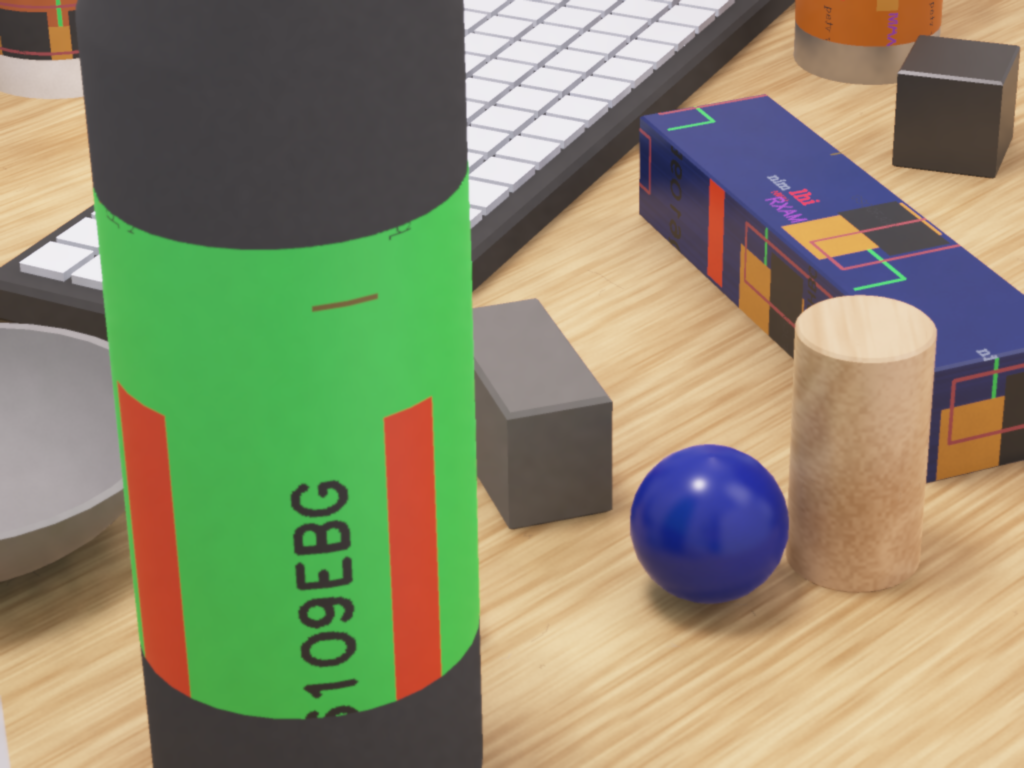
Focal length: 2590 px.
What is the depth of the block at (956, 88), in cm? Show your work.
Physical size ~ 4.7 cm
Opposite edges: (947, 172), (962, 39)
Apparent size = sqrt((962 - 947)**2 + (172 - 39)**2) = 134 px
Depth = focal length * physical size / apparent size = 2590 * 4.7 / 134 = 90.8 cm
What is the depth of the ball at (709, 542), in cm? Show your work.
Physical size ~ 3.9 cm
Opposite edges: (709, 444), (709, 603)
Apparent size = 603 - 444 = 159 px
Depth = focal length * physical size / apparent size = 2590 * 3.9 / 159 = 63.5 cm
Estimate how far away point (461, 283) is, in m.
0.525
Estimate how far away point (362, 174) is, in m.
0.490
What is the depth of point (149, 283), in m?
0.505
